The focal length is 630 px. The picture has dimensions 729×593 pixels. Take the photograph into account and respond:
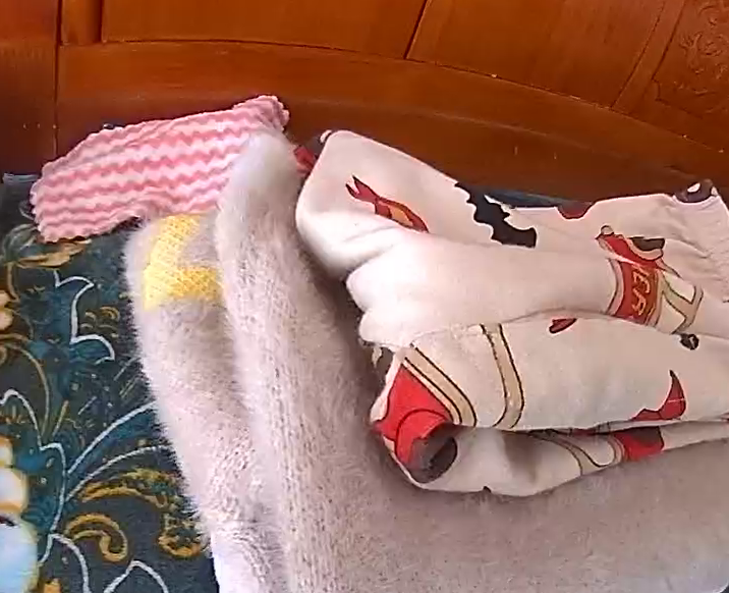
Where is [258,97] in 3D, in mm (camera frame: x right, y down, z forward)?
(-84, -173, 510)

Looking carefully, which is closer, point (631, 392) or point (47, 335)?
point (631, 392)

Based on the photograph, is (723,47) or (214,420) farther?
(723,47)

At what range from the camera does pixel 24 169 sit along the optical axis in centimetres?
46.3

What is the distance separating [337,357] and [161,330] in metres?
0.070

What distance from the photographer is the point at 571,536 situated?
0.164 meters

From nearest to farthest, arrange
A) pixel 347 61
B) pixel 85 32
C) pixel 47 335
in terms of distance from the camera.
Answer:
pixel 47 335 → pixel 85 32 → pixel 347 61

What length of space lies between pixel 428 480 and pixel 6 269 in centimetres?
31.5

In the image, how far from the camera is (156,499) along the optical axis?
249 mm

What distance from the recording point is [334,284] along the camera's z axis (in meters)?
0.186

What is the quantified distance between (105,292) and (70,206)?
0.316 feet

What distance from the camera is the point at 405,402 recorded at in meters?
0.141

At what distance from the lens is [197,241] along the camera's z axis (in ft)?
0.749

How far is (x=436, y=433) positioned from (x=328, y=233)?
0.075 metres

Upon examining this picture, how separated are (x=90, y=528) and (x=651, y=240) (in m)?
0.270

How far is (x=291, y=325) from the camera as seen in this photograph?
16.6cm

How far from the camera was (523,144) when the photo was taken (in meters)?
0.630

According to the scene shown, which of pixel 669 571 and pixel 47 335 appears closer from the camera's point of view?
pixel 669 571

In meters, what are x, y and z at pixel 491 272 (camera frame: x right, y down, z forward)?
(0.031, -0.007, 0.156)

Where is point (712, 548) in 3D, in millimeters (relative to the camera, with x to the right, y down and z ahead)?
(131, 82, 191)

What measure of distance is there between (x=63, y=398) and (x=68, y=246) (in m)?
0.134

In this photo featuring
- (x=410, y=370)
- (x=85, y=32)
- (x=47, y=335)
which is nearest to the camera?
(x=410, y=370)

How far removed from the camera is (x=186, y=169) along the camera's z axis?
444 mm
